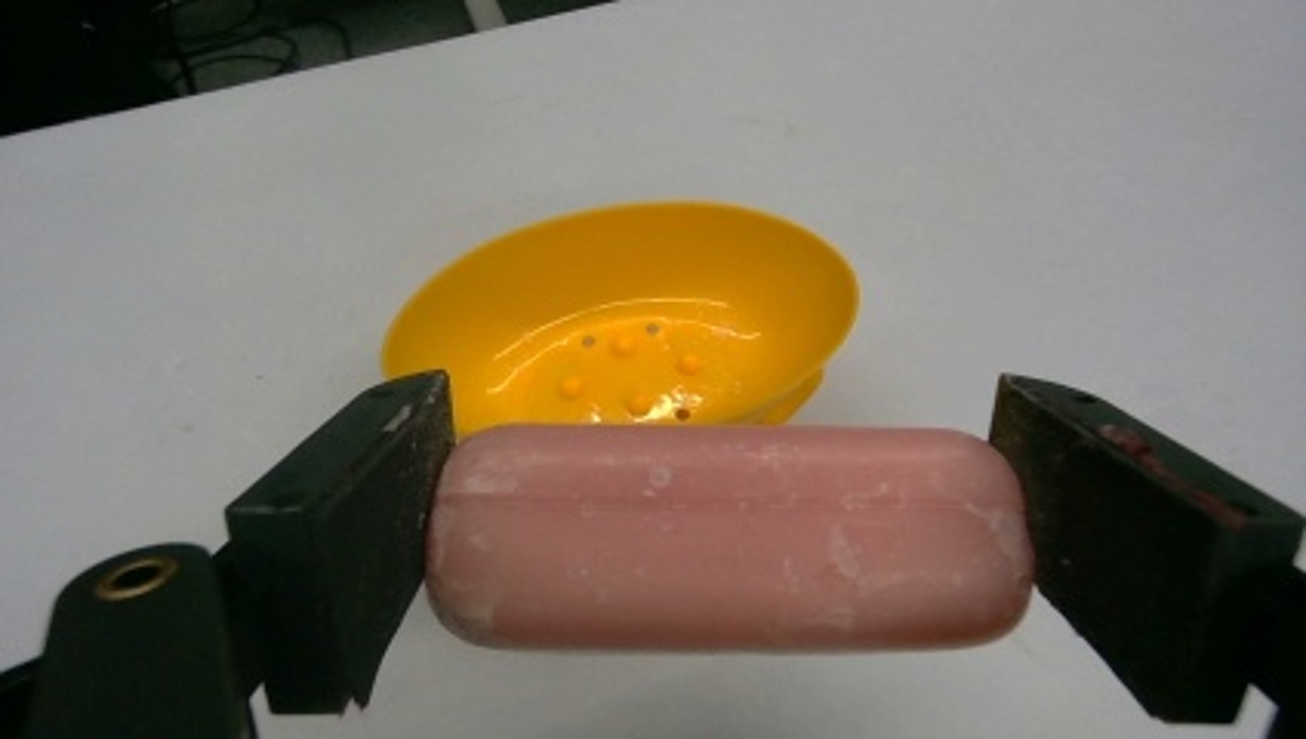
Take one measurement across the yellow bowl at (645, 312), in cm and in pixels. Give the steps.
Real size ~ 12.4 cm
Edge pixels: (394, 324), (855, 307)
Apparent size = sqrt((855 - 394)**2 + (324 - 307)**2) = 461 px
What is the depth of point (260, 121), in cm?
29.8
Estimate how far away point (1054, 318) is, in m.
0.250
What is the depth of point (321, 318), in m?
0.243
